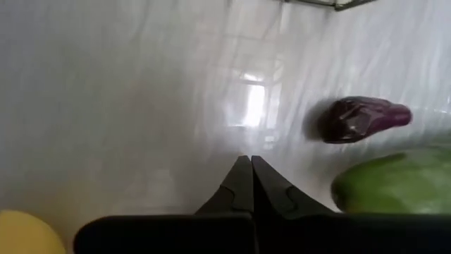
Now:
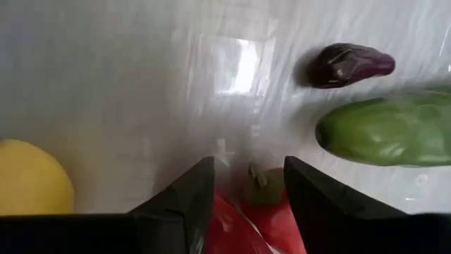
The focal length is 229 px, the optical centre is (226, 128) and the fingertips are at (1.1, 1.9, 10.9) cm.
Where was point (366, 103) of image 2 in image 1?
[385, 160]
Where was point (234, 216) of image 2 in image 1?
out of view
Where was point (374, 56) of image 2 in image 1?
[388, 108]
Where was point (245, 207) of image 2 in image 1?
out of view
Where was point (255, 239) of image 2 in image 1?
out of view
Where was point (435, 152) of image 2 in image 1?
out of view
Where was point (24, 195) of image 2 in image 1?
out of view
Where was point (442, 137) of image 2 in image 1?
out of view
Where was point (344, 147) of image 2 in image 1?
[366, 210]
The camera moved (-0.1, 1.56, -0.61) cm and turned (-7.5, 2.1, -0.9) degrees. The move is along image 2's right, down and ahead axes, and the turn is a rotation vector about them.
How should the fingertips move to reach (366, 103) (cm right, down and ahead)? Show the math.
Same point in image 1: (385, 160)
Lens distortion: small
Corrected for the turn = (385, 160) rotated by (7.5, -2.1, 0.9) degrees = (371, 132)
Shift in y = 132 - 103 = 29 px
Pixels from centre = 132 - 128 = 4 px
Depth = (focal length * move down - pixels from centre * move ahead) / shift = (229 * 1.56 - 4 * (-0.61)) / 29 = (357.24 - (-2.44)) / 29 = 359.68 / 29 = 12.4 cm
Right of the camera = (x - centre x) * depth / focal length = (366 - 226) * 12.4 / 229 = 7.6 cm
Down from the camera = (y - centre y) * depth / focal length = (103 - 128) * 12.4 / 229 = -1.4 cm
Offset = (right, down, depth) - fingertips = (7.6, -1.4, 12.4) - (1.1, 1.9, 10.9) = (6.5, -3.3, 1.5) cm
Between the fingers? no
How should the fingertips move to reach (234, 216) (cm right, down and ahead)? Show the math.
Same point in image 1: out of view, so can't triangulate
Depth by eye ≈ 11.5 cm
Right of the camera = (x - centre x) * depth / focal length = (234 - 226) * 11.5 / 229 = 0.4 cm
Down from the camera = (y - centre y) * depth / focal length = (216 - 128) * 11.5 / 229 = 4.4 cm
Offset = (right, down, depth) - fingertips = (0.4, 4.4, 11.5) - (1.1, 1.9, 10.9) = (-0.7, 2.5, 0.6) cm
Between the fingers? no
